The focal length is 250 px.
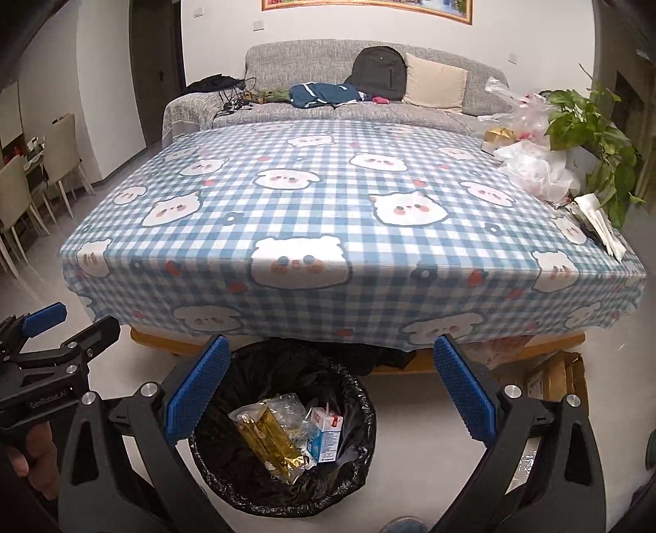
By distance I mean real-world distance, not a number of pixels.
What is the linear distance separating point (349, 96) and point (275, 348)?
1.369 m

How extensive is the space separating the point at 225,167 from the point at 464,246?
419mm

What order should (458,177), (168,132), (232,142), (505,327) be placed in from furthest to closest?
(168,132)
(232,142)
(458,177)
(505,327)

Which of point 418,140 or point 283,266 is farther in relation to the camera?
point 418,140

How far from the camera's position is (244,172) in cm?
39.3

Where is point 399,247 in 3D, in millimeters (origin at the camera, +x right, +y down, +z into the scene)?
(68, -21, 260)

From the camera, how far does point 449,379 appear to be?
92 millimetres

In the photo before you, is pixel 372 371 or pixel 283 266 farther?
pixel 372 371

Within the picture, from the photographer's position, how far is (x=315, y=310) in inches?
11.76

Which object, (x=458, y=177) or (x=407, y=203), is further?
(x=458, y=177)

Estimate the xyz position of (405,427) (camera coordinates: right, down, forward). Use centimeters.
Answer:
(17.4, 39.3, 51.0)

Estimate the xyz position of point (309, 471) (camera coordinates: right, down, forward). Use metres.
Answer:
(-0.049, 0.406, 0.378)

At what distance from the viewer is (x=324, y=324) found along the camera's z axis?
0.323 m

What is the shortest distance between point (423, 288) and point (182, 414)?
0.248 m

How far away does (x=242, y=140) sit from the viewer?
54.0 centimetres

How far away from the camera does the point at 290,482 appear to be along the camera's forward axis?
34.3 centimetres

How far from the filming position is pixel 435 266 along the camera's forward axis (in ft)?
0.798

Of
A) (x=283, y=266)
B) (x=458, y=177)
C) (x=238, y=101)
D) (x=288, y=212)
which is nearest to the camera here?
(x=283, y=266)

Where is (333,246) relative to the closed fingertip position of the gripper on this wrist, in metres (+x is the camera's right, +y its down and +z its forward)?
(-0.002, -0.058, 0.130)

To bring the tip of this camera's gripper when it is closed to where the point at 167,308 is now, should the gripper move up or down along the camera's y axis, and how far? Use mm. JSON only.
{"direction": "down", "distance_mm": 26}

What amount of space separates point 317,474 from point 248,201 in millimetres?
500

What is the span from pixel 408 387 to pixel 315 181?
541mm

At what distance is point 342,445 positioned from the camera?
1.224ft

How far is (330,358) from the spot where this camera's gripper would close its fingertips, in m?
0.267

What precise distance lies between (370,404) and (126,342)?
0.831 meters

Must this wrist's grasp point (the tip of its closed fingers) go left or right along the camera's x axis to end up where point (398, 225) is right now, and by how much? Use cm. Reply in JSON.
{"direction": "right", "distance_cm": 7.4}

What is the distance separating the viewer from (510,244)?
271 mm
